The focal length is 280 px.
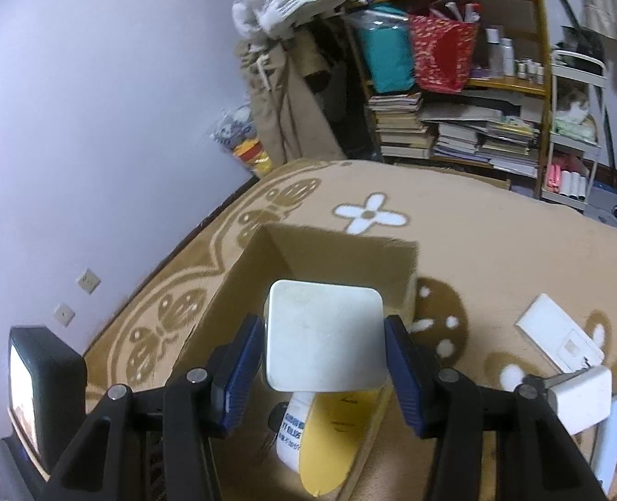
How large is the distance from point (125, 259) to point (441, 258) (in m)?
1.206

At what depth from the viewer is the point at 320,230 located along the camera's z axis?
229mm

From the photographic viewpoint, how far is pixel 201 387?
0.235 feet

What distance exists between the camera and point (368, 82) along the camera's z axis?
886mm

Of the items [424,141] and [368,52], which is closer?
[368,52]

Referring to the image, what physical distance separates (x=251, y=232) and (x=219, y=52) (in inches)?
41.99

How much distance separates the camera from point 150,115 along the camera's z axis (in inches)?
36.65

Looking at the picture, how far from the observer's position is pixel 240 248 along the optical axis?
45.4 cm

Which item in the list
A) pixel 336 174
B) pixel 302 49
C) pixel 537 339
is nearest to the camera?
pixel 537 339

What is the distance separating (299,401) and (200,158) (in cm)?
118.5

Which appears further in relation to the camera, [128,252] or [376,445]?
[128,252]

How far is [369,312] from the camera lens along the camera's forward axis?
11.4 centimetres

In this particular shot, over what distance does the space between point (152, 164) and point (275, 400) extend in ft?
3.623

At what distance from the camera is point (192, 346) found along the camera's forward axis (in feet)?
0.648

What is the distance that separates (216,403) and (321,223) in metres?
0.359

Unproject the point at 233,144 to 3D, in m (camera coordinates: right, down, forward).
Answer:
(-0.324, -0.452, 1.117)

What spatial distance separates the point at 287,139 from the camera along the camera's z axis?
110.8 centimetres

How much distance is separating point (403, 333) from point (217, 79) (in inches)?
52.25

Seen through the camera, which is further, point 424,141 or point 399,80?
point 424,141

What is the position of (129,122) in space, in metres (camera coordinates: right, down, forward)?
(-0.726, -0.510, 0.879)

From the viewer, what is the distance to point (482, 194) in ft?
1.145

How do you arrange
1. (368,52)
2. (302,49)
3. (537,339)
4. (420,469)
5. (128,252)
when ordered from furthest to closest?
(128,252)
(302,49)
(368,52)
(537,339)
(420,469)

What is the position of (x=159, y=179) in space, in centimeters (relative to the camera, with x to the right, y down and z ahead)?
(-63.5, -29.8, 105.6)
